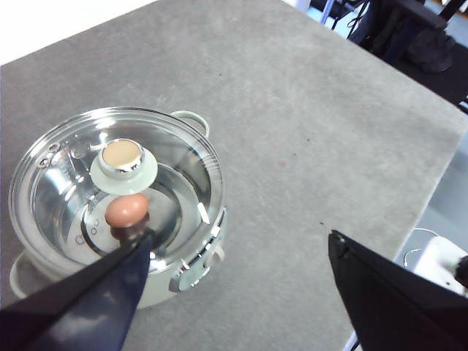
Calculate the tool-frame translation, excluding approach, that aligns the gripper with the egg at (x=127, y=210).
14.3 centimetres left and 11.8 centimetres down

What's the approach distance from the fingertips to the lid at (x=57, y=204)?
26.6 centimetres

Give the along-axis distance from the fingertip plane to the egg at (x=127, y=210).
26.8 centimetres

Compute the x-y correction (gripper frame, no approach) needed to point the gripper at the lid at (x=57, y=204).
22.8 centimetres left and 10.9 centimetres down

